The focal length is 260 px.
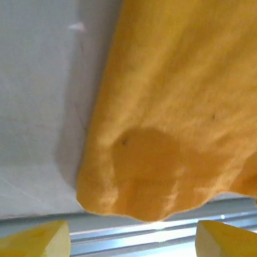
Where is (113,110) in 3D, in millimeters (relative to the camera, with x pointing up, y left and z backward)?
(6, 5, -82)

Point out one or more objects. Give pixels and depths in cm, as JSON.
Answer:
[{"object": "tabletop", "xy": [2, 95], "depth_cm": 7.2}, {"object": "metal rail", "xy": [141, 237], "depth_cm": 19.2}]

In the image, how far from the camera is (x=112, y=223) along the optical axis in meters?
0.157

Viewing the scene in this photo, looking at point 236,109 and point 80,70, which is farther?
point 236,109

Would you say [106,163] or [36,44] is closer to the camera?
[36,44]

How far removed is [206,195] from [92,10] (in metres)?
0.106

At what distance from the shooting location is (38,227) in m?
0.082

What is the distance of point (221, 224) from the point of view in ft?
0.269

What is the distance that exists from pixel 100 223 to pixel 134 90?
0.102 meters

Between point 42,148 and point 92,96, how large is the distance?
0.028 metres

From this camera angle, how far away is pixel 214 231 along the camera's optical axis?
78 millimetres

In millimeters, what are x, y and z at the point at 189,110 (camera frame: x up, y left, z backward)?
(6, -22, -93)

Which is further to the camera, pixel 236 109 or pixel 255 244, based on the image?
pixel 236 109

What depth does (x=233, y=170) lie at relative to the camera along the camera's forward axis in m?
0.133

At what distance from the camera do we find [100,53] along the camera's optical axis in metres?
0.070

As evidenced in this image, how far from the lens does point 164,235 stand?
8.00 inches

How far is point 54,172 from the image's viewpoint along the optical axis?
0.105 m

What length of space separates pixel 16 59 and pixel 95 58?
0.020 m
